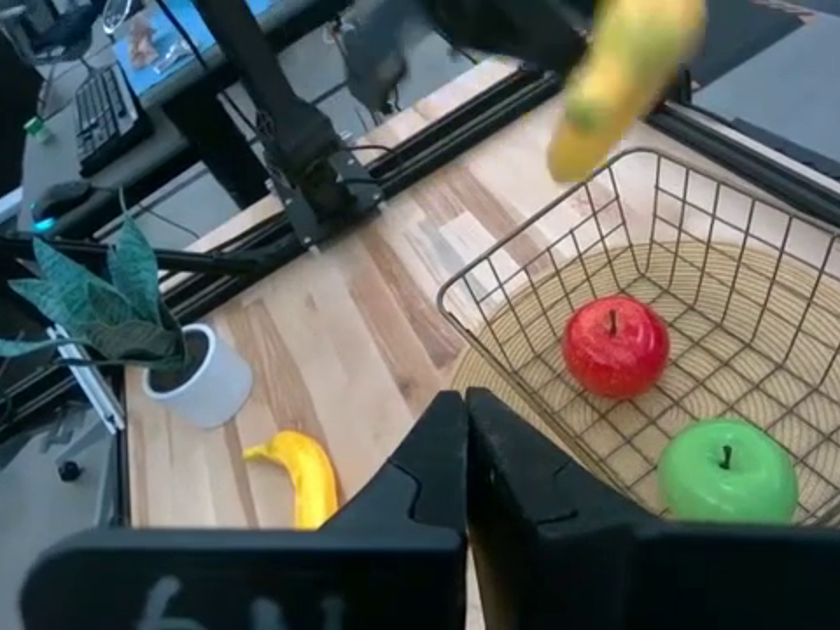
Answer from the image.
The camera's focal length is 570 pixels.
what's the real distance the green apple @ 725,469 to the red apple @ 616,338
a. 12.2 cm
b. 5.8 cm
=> a
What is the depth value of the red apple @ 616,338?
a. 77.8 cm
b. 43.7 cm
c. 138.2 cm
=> b
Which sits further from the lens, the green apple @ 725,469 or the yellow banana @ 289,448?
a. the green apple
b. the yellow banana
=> b
